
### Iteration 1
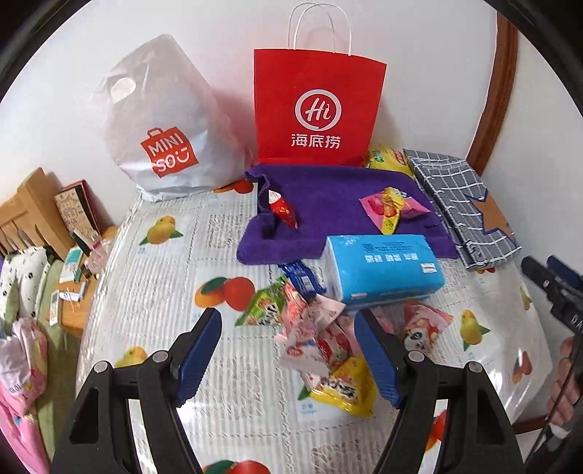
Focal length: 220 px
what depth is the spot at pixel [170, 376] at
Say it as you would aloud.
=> sixty-five millimetres
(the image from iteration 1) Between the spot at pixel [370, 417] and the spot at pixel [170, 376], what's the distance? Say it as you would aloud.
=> two hundred thirty millimetres

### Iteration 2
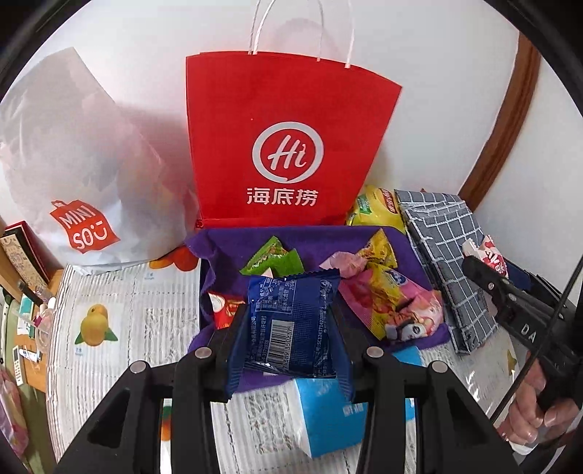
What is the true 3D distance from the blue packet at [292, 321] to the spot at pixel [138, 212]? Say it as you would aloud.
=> two hundred twenty-seven millimetres
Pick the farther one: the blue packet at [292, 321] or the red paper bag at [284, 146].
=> the red paper bag
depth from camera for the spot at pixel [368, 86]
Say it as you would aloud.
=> one hundred seventy-seven millimetres
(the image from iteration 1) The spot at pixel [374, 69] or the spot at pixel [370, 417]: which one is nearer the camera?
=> the spot at pixel [370, 417]
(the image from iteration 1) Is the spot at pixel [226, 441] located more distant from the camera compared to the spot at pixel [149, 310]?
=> no
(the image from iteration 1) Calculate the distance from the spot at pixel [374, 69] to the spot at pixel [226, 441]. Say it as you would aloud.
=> five hundred sixty-eight millimetres
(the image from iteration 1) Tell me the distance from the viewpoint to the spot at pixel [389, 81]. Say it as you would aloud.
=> three hundred seventy-six millimetres
